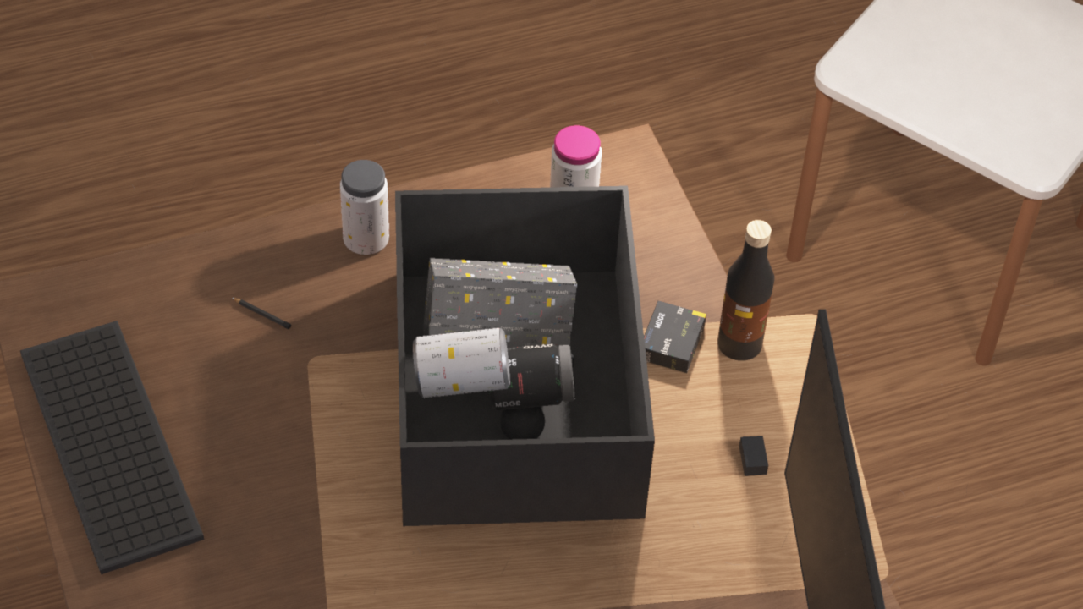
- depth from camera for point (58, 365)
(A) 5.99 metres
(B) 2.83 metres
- (B) 2.83 metres
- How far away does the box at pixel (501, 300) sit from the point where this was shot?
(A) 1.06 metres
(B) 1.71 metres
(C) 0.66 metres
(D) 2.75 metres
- (D) 2.75 metres
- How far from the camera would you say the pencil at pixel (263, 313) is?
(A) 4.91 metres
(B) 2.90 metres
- (B) 2.90 metres
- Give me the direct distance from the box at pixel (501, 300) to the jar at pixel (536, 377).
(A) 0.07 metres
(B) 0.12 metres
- (B) 0.12 metres
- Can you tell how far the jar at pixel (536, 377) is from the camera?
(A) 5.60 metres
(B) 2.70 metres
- (B) 2.70 metres
